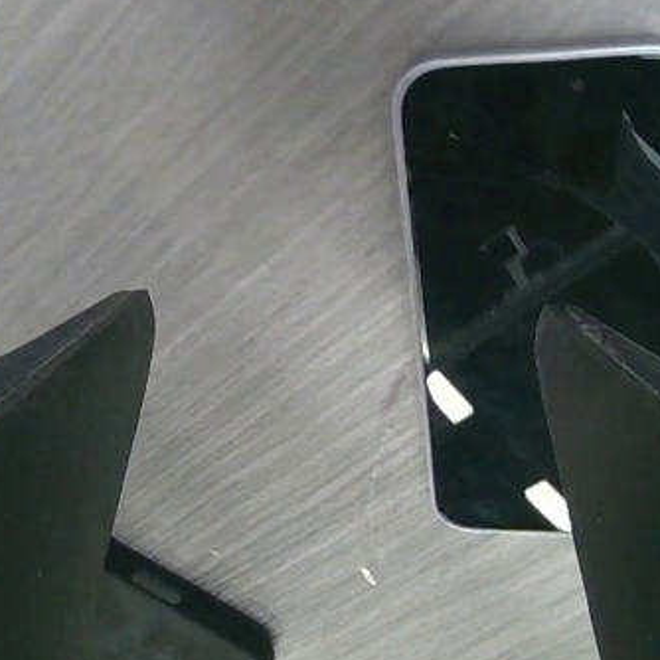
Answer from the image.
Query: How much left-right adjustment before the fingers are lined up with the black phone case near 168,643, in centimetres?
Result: It comes to 6.6 centimetres left.
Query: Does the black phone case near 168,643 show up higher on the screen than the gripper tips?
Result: No.
